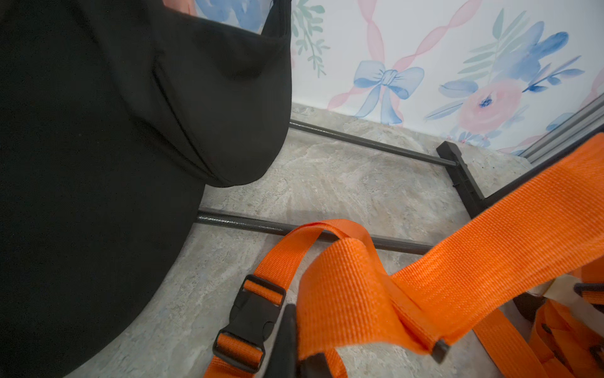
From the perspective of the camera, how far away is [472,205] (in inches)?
14.58

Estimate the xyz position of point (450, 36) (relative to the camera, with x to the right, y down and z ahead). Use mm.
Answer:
(272, -261, 377)

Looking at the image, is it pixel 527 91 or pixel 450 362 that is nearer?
pixel 450 362

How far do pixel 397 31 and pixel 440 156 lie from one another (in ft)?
0.811

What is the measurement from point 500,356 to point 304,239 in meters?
0.247

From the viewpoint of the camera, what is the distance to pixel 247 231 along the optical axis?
0.794 feet

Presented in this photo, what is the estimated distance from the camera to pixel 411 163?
41.1 centimetres

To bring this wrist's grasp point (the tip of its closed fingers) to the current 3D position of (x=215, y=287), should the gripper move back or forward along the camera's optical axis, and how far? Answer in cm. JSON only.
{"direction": "forward", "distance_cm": 10.8}

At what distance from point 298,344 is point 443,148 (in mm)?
508

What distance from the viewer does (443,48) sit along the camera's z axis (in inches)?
15.42

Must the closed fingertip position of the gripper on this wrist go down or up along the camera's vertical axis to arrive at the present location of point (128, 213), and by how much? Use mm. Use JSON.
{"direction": "up", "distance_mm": 36}

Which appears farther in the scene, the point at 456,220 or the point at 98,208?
the point at 456,220

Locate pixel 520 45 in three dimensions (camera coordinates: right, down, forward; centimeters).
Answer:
(41.6, -25.7, 39.4)

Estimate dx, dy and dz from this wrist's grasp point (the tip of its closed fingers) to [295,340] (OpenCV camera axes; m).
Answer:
(-0.001, -0.004, -0.024)

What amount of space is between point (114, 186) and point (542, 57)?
2.304 ft

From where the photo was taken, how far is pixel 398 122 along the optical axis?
50.6cm

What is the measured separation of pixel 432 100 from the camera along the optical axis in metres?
0.469

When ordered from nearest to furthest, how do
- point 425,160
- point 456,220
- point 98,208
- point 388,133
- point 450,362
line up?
point 98,208
point 450,362
point 456,220
point 425,160
point 388,133

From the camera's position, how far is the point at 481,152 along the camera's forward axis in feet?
1.700

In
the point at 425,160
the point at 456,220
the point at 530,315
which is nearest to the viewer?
the point at 530,315

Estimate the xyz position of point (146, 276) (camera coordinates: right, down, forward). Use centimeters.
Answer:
(-12.2, 6.3, 17.0)

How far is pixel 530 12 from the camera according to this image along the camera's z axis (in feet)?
1.170

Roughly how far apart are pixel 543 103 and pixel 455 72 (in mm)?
258

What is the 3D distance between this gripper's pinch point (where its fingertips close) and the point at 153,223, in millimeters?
137

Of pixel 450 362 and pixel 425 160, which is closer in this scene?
pixel 450 362

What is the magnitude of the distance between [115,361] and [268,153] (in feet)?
0.753

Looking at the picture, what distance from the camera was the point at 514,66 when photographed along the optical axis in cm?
42.2
